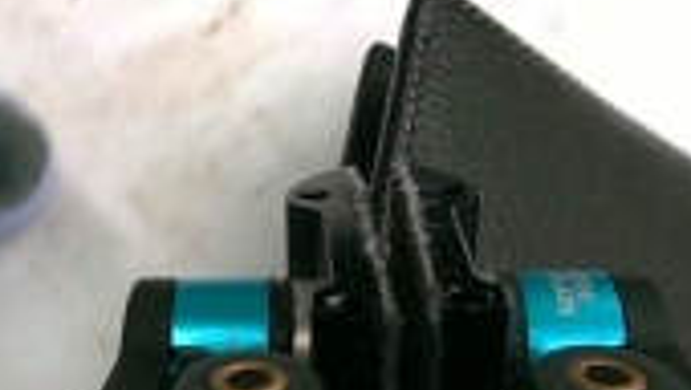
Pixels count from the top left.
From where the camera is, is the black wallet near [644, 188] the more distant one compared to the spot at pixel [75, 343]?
yes

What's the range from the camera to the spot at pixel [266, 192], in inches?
6.2 in

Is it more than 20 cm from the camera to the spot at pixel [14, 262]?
no

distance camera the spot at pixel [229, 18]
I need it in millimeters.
176 mm

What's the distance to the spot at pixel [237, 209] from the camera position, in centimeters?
15.4 cm

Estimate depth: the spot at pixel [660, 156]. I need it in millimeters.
170 mm

